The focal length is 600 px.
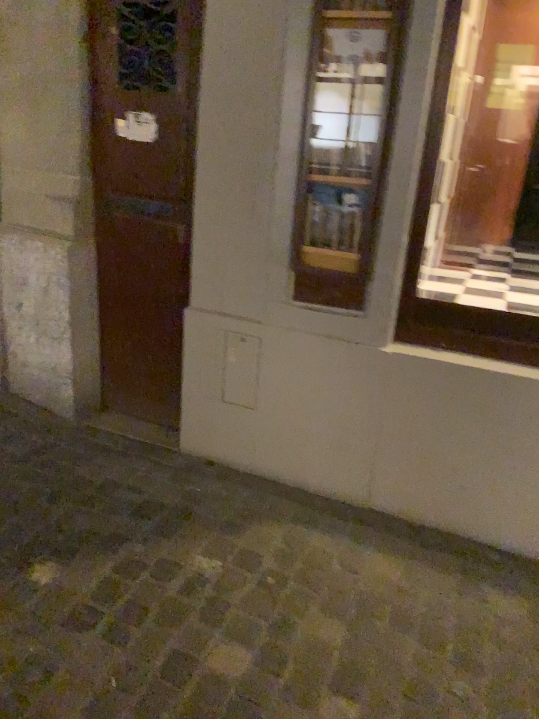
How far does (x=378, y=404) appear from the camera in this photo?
208 centimetres

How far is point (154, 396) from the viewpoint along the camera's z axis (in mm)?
2656

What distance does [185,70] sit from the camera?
2148 millimetres

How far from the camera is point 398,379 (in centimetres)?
203

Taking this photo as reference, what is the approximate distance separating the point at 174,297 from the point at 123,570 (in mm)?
1086

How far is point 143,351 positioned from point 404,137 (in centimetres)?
141

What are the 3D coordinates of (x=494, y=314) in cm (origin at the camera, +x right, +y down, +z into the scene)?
(75, -12, 199)

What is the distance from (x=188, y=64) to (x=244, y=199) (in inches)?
21.3

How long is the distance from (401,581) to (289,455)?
617 mm

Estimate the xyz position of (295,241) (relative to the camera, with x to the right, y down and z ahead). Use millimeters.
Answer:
(90, -376, 2037)

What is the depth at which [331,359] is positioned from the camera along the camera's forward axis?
2100 millimetres

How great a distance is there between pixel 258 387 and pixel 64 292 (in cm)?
94

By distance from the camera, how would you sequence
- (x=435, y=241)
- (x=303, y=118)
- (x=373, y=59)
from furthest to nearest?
(x=435, y=241)
(x=303, y=118)
(x=373, y=59)

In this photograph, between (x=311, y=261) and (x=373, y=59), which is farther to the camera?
(x=311, y=261)

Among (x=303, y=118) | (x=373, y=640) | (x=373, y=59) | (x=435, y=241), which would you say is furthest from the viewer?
(x=435, y=241)

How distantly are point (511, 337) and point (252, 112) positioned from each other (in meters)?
1.13

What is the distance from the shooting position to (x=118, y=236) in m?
2.49

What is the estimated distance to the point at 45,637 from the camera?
62.3 inches

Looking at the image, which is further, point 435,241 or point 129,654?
point 435,241

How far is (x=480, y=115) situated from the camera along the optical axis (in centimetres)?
188

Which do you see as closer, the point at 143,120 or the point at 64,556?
the point at 64,556

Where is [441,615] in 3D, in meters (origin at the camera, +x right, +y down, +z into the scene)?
(0.51, 0.78, 1.76)

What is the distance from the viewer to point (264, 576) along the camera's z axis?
6.10ft
